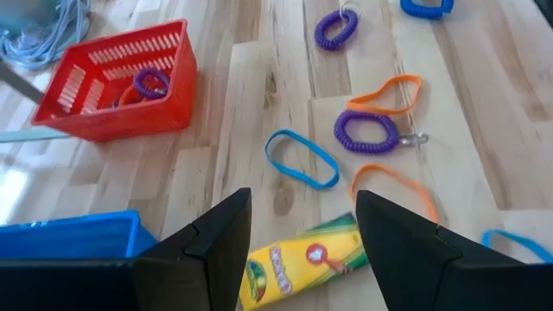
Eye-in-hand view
Taking the camera as the origin, where is the purple coil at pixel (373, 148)? Express it as x, y, z in centimeters along x right, y up, z backward.
Answer: 7.9, 0.8, -23.2
Along the camera axes (x right, y up, z backward), how far is the yellow crayon-style packet from the camera in each direction? Give signed values in centimeters.
Answer: 2.2, -7.1, -19.7
